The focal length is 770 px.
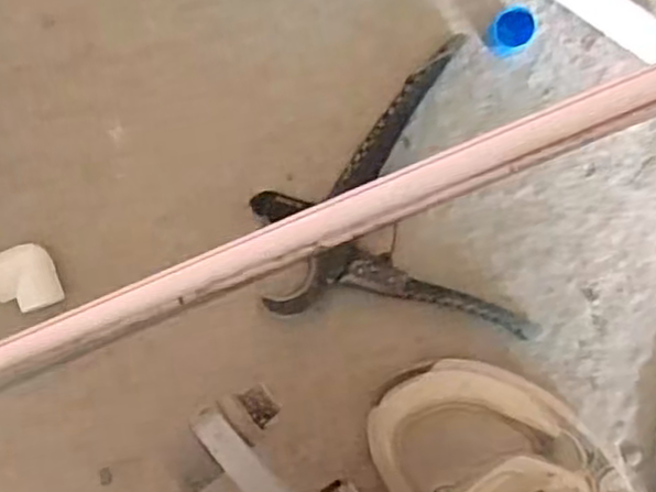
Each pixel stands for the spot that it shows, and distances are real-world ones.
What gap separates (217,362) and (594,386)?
0.769 ft

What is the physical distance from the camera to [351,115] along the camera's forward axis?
521 millimetres

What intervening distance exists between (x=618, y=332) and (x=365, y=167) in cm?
18.7

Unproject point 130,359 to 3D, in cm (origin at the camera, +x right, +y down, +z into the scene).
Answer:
(-13.0, 7.4, 49.3)

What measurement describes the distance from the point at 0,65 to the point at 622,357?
0.429 m

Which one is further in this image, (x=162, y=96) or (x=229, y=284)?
(x=162, y=96)

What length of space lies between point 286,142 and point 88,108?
0.128 m

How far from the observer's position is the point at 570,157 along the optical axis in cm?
52.7

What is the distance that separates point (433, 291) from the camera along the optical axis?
0.502 m

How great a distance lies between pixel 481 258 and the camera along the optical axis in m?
0.521

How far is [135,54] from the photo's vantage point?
0.491 m

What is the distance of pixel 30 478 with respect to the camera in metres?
0.475

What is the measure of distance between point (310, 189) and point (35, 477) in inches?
10.27

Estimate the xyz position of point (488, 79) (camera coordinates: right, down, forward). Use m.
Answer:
(0.089, -0.097, 0.521)

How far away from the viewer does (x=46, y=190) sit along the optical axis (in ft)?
1.560

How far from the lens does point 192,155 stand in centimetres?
49.1

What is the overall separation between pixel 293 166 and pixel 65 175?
0.476 feet

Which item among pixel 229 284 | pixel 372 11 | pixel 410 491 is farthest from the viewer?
pixel 372 11

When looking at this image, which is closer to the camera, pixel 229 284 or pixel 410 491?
pixel 229 284

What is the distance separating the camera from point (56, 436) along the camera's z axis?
478 millimetres

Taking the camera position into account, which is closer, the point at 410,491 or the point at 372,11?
the point at 410,491

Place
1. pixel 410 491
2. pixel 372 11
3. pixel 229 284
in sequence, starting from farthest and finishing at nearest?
pixel 372 11, pixel 410 491, pixel 229 284

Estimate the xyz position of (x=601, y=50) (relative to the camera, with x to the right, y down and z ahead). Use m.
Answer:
(0.153, -0.112, 0.534)
